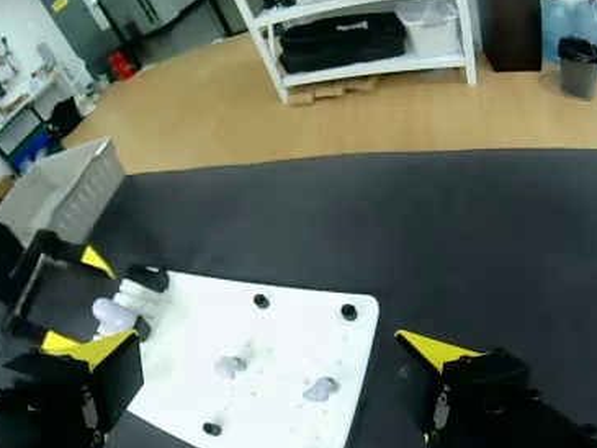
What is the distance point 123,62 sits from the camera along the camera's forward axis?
3.931 metres

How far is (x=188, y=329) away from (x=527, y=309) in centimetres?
30.1

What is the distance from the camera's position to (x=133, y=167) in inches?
89.52

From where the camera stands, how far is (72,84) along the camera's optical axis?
3.761m

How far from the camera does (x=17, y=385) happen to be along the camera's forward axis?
1.81 inches

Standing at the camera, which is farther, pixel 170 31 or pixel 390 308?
pixel 170 31

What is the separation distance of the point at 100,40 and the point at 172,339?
491.3 cm

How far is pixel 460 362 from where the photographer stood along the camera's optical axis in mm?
78

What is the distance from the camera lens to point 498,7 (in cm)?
132.8

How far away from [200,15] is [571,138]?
3.858 meters

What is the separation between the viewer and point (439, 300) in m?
0.259

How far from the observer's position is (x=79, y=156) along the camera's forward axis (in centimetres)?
58.8

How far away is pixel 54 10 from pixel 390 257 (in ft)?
17.438

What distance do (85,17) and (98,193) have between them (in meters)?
4.561

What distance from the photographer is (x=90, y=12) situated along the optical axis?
3.262 metres

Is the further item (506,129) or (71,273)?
(506,129)

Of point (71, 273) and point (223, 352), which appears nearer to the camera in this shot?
point (223, 352)

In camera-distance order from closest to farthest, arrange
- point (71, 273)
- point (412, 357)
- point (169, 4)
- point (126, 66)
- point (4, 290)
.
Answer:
point (412, 357) < point (4, 290) < point (71, 273) < point (169, 4) < point (126, 66)

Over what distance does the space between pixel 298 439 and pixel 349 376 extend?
0.199 ft

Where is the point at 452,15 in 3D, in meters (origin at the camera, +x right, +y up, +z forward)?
(0.811, 1.068, 1.427)

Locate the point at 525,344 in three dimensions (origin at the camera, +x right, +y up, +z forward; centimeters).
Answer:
(17.2, -9.1, 20.8)

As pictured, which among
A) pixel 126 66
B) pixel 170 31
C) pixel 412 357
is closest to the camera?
pixel 412 357

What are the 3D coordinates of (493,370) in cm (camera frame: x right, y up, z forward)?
(4.9, -3.6, 7.1)
